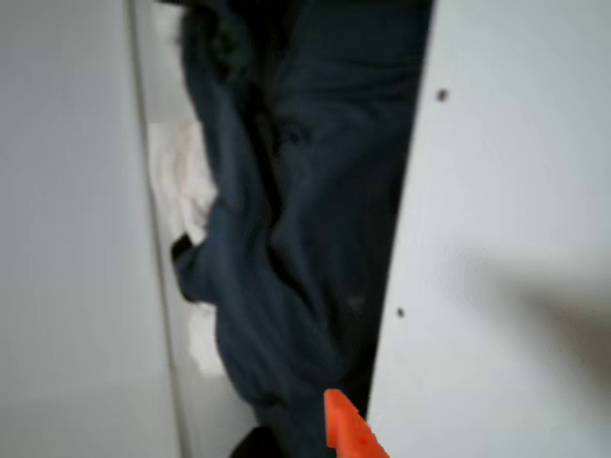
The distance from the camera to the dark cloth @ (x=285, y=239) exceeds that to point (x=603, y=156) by 0.283 m.
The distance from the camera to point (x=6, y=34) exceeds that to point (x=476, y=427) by 0.507 m.
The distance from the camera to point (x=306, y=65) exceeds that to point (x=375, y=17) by 0.052 m.
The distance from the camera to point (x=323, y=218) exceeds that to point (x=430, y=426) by 0.126 m.
